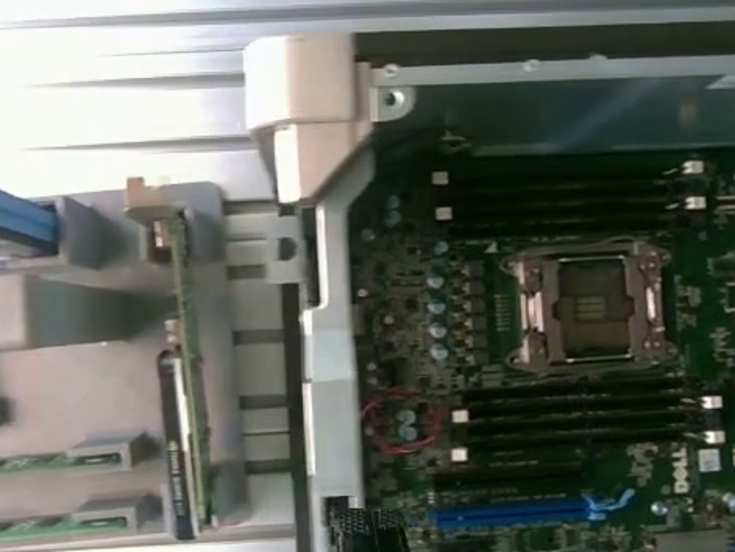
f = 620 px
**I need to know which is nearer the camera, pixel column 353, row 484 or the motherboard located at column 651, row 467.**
Going with pixel column 353, row 484.

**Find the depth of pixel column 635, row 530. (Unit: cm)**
I'd say 36.2 centimetres.

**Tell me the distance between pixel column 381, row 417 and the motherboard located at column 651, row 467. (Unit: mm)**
164 millimetres

